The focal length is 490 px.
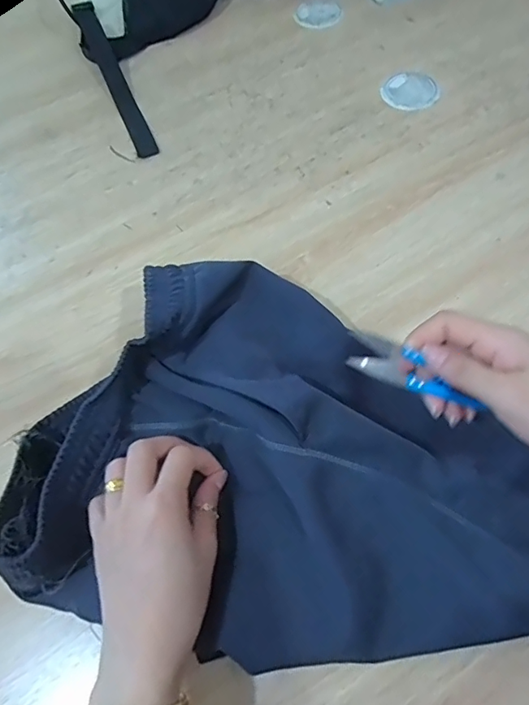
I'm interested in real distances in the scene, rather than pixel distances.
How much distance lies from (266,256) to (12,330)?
0.792 feet

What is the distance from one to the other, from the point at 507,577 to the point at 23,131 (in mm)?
646

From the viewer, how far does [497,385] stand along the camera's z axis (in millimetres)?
272

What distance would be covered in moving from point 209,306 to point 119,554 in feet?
0.577

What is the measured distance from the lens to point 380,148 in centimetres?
50.0

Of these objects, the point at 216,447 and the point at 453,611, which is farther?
the point at 216,447

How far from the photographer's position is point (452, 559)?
0.319 m

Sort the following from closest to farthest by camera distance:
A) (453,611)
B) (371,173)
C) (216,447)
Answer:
1. (453,611)
2. (216,447)
3. (371,173)

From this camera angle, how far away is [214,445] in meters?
0.374

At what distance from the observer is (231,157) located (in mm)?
517

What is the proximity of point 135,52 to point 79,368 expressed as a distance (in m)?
0.441

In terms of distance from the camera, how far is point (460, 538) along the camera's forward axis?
323 millimetres

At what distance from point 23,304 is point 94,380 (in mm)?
118

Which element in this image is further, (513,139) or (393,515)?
(513,139)

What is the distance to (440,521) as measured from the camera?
0.327 metres

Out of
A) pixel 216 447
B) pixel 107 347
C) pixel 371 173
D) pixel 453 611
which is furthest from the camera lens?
pixel 371 173

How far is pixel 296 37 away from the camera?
590mm

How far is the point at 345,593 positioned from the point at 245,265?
9.59 inches

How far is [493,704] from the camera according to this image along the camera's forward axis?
311 mm

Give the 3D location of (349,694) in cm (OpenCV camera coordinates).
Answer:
(5.4, 20.9, 32.6)

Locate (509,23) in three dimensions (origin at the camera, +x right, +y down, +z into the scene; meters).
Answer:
(0.307, -0.413, 0.551)

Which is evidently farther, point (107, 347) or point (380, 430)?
point (107, 347)

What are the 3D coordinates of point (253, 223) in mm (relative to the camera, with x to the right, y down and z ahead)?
(-10, -130, 479)
